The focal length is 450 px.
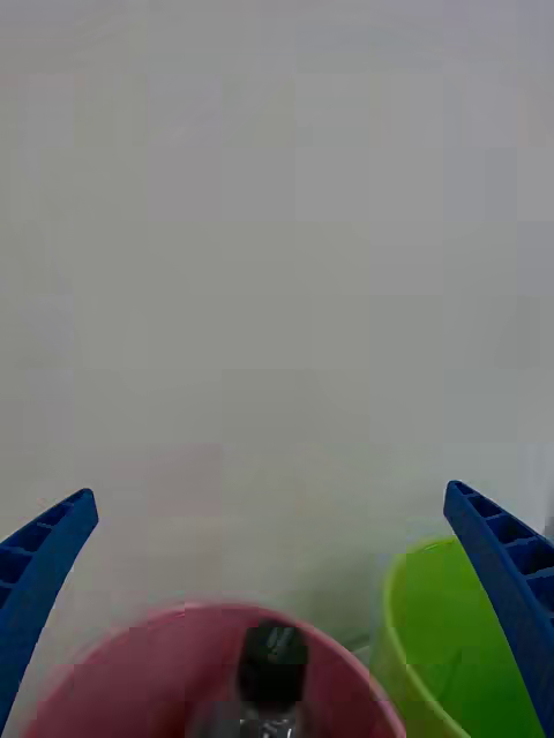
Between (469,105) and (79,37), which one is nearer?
(79,37)

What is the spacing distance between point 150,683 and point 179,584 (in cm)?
11.7

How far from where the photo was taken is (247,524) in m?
0.367

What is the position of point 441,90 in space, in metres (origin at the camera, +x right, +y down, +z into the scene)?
(0.117, -0.197, 0.315)

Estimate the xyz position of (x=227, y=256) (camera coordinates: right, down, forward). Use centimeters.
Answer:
(-3.1, -7.5, 29.4)

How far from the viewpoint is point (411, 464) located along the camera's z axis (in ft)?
1.344

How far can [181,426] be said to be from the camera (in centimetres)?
31.9

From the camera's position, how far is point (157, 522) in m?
0.338

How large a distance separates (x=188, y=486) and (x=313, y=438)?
103 millimetres

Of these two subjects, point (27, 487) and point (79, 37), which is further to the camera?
point (27, 487)

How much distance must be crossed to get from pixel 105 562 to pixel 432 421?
28.9 centimetres

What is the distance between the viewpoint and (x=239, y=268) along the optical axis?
0.979 ft

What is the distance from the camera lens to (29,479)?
29.7 centimetres

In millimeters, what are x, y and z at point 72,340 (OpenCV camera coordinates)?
(-127, -19, 282)

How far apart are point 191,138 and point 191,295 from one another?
9.4cm

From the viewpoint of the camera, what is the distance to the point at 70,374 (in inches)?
11.31

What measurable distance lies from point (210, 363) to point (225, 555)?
0.165m

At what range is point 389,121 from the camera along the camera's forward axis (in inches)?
12.11

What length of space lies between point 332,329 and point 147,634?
224mm

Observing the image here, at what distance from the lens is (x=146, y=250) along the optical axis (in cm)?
28.1

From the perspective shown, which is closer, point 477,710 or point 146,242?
point 146,242
